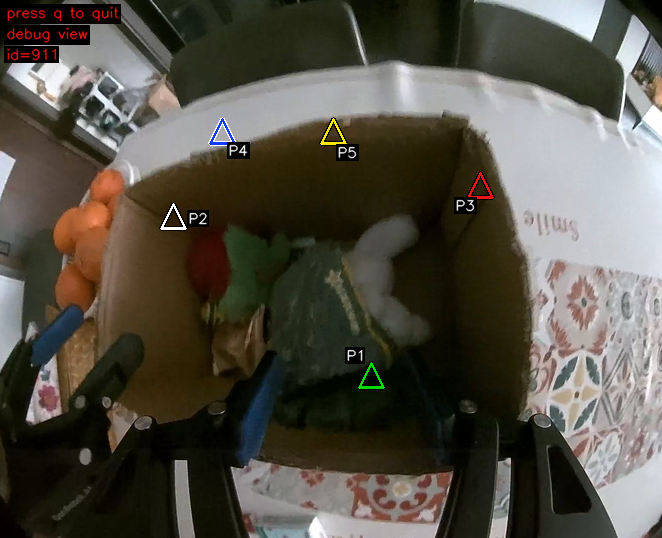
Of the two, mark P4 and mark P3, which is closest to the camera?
mark P3
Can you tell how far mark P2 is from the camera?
about 18.7 centimetres
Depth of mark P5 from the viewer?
about 11.4 centimetres
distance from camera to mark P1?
about 11.8 centimetres
